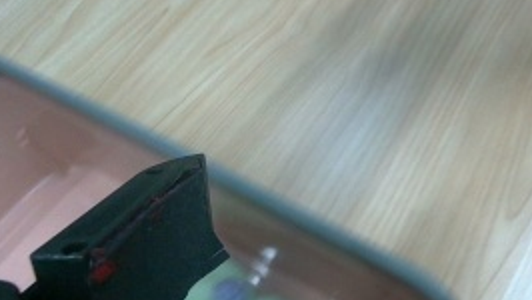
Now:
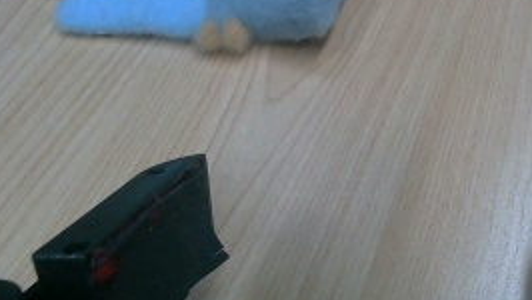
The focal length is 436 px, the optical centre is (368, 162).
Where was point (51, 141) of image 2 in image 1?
[428, 138]
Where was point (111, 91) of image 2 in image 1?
[452, 114]
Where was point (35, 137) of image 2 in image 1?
[419, 134]
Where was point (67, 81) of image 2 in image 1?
[425, 104]
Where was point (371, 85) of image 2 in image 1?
out of view
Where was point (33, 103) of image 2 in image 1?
[411, 114]
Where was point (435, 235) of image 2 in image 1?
out of view
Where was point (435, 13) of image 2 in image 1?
out of view
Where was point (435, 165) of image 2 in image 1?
out of view
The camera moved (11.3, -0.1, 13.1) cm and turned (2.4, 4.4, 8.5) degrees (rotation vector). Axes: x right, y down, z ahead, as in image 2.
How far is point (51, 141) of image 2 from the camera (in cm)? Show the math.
Match in image 1: (428, 138)
Lens distortion: small
Corrected for the turn = (428, 138) rotated by (-2.4, -4.4, -8.5) degrees = (391, 150)
Parallax in x = 391 - 51 = 340 px
Pixels from centre = 391 - 368 = 23 px
Depth = (focal length × move right - pixels from centre × move ahead) / parallax = (436 × 11.3 - 23 × 13.1) / 340 = (4926.8 - 301.3) / 340 = 4625.5 / 340 = 13.6 cm
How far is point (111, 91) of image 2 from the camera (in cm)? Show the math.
Match in image 1: (452, 114)
Lens distortion: small
Corrected for the turn = (452, 114) rotated by (-2.4, -4.4, -8.5) degrees = (411, 124)
Parallax in x = 411 - 111 = 300 px
Pixels from centre = 411 - 368 = 43 px
Depth = (focal length × move right - pixels from centre × move ahead) / parallax = (436 × 11.3 - 43 × 13.1) / 300 = (4926.8 - 563.3) / 300 = 4363.5 / 300 = 14.5 cm
